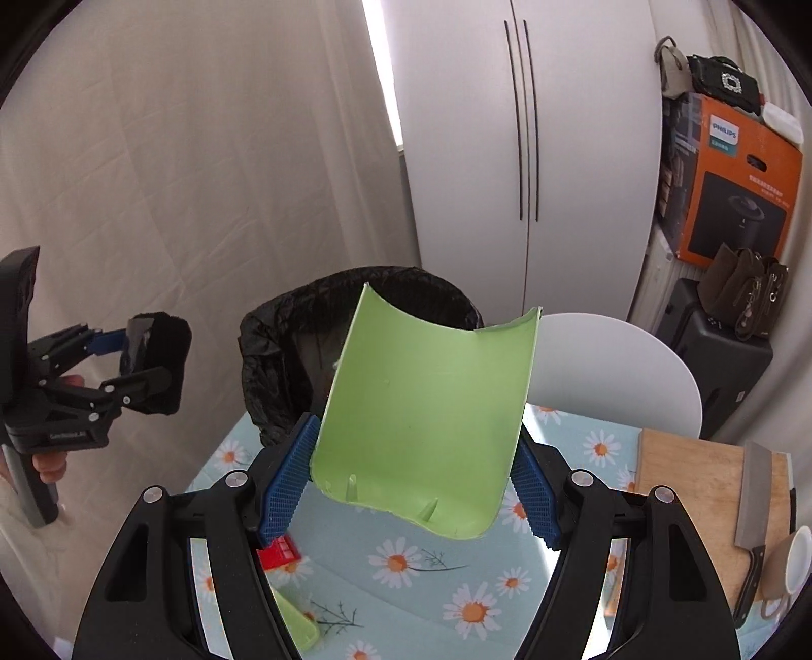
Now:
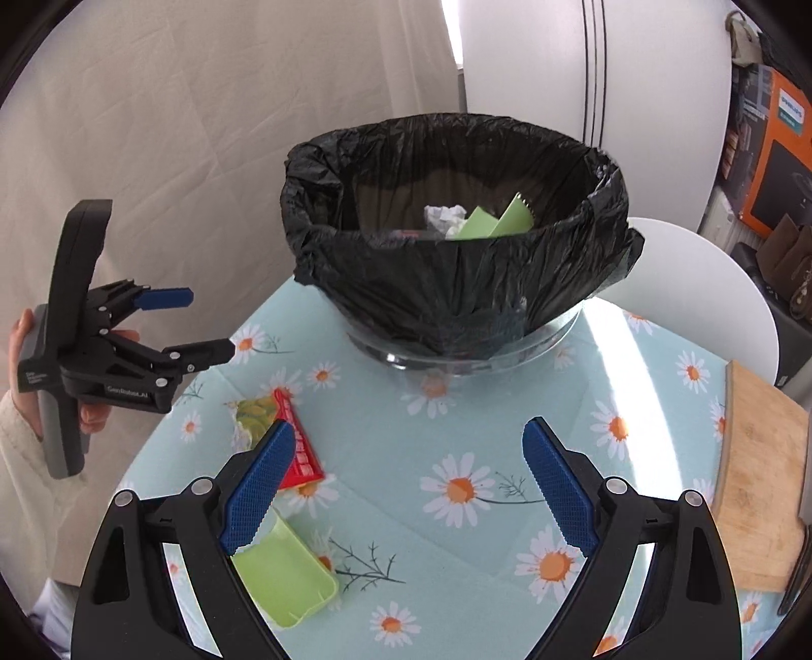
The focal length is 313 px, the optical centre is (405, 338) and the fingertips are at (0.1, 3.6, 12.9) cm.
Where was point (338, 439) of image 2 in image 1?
[309, 532]
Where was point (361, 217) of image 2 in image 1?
[305, 360]
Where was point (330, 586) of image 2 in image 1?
[313, 632]
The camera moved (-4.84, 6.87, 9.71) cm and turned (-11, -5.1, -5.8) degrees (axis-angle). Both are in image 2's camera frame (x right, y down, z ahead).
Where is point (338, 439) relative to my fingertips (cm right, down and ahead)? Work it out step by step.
In image 1: (309, 532)
Lens distortion: too large to triangulate
Depth ≈ 27.1 cm
Right of the camera ≈ -6.1 cm
Down from the camera ≈ 9.3 cm
Offset = (right, down, depth) - fingertips = (-6.1, 9.3, 27.1) - (0.1, 3.6, 12.9) = (-6.2, 5.7, 14.2) cm
Is that point where the fingertips would close? no
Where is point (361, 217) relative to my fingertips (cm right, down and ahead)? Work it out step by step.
In image 1: (305, 360)
Lens distortion: too large to triangulate
Depth ≈ 30.2 cm
Right of the camera ≈ -4.5 cm
Down from the camera ≈ -12.4 cm
Offset = (right, down, depth) - fingertips = (-4.5, -12.4, 30.2) - (0.1, 3.6, 12.9) = (-4.6, -16.0, 17.3) cm
Is that point where the fingertips would close? no
